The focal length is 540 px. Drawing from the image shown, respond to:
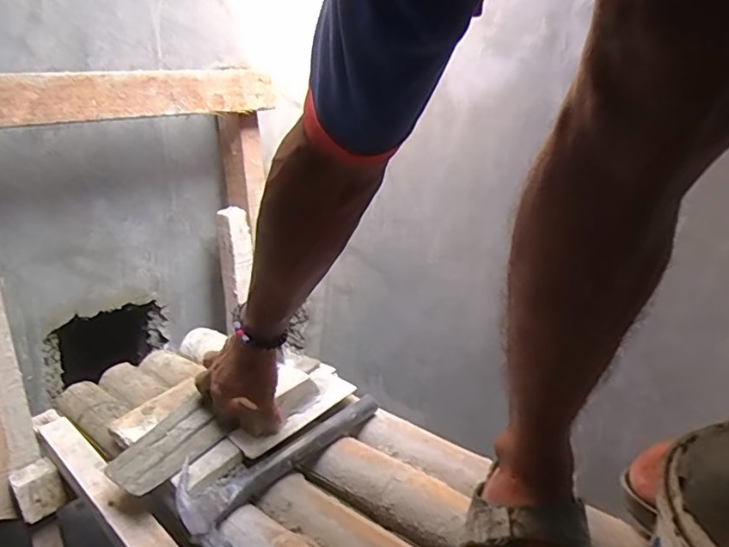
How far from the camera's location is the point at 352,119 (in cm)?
32.3

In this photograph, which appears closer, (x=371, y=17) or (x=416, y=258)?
(x=371, y=17)

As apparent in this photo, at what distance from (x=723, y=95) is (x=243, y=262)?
2.386 ft

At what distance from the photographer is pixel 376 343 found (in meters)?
1.210

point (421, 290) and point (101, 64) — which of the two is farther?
point (421, 290)

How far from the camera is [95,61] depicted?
715mm

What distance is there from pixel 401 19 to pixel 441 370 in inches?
34.39

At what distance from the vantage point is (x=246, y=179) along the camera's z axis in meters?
0.854

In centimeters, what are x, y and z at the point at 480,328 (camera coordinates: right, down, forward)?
(21.1, 10.0, 100.7)

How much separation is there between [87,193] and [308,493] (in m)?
0.540

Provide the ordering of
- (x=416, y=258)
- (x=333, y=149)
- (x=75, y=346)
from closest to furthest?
(x=333, y=149) < (x=75, y=346) < (x=416, y=258)

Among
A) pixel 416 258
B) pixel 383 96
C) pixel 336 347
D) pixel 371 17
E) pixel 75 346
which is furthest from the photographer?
pixel 336 347

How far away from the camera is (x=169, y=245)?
0.917 meters

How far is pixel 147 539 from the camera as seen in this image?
0.538 meters

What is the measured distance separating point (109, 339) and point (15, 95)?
1.610 feet

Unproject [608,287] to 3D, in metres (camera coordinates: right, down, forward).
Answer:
(0.141, 0.008, 0.328)

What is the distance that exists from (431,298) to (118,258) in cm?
58.1

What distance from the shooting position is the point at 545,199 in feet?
1.041

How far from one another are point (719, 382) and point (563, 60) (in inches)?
18.90

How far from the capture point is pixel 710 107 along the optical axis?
0.826ft

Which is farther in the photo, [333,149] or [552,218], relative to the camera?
[333,149]

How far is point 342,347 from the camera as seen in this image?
126.0 cm

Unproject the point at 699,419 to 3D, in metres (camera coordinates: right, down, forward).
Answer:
(0.449, 0.197, 0.768)
